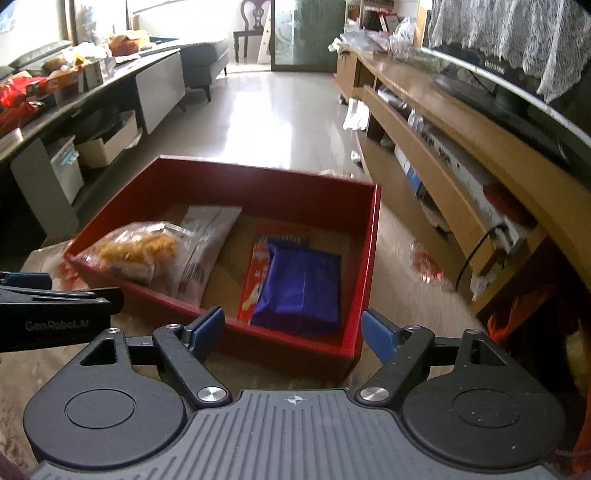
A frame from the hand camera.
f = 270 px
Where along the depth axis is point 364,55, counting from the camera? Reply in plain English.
Roughly 81.4 cm.
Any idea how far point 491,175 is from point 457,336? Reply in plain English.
27.4 cm
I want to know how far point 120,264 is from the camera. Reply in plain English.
Approximately 19.0 cm.
